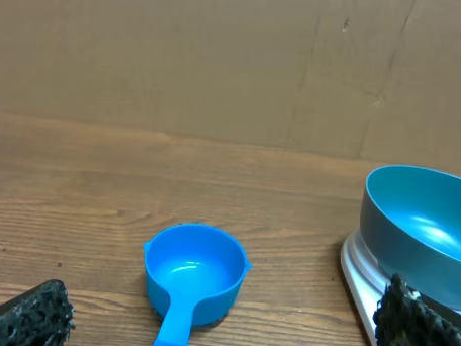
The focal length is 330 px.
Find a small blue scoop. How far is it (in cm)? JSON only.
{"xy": [197, 266], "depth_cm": 31.8}
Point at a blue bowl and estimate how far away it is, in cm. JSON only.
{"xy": [451, 237], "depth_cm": 36.5}
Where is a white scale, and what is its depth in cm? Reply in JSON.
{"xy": [366, 278], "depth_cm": 31.6}
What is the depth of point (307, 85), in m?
0.581
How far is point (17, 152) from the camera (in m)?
0.474
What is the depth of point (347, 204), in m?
0.485
